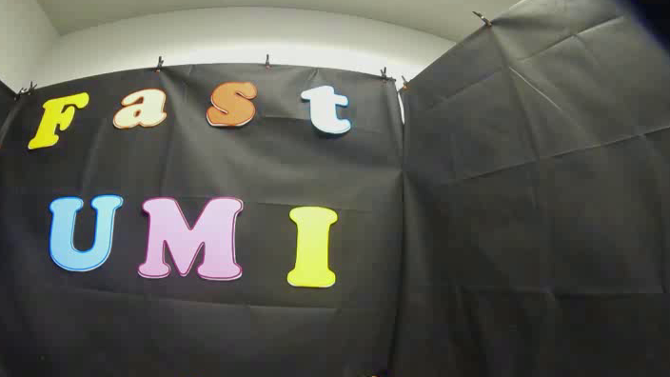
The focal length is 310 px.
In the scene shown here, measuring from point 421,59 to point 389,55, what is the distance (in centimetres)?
20.7

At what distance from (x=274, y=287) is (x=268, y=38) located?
138.7 cm

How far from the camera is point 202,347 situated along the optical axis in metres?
0.782

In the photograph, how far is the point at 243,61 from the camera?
4.337 feet

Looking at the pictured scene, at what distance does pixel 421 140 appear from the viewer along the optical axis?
3.931 feet

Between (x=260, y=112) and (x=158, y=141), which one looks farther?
(x=260, y=112)

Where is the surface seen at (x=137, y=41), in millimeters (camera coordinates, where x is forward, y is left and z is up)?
(1275, 988, 1009)

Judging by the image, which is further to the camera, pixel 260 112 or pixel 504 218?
pixel 260 112

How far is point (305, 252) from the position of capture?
1004mm

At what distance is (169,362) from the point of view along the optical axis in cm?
72.9

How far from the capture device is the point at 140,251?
0.856 meters

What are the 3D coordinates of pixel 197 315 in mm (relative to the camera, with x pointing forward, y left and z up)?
(822, 426, -442)

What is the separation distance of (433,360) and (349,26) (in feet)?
6.353

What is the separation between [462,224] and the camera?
3.071ft

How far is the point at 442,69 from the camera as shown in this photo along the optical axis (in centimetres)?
117.5

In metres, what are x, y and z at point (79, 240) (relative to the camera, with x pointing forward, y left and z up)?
(0.806, 0.880, -0.156)

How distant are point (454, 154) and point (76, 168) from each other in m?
1.392

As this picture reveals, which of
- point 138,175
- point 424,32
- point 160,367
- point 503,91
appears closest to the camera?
point 160,367

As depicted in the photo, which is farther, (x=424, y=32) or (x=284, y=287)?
(x=424, y=32)

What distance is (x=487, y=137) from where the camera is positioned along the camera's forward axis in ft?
3.054

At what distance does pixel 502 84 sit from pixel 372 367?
120.7cm

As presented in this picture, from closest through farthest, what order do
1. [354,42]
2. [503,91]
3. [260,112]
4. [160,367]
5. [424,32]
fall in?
[160,367], [503,91], [260,112], [354,42], [424,32]

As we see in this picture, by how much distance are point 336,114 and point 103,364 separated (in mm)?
1387
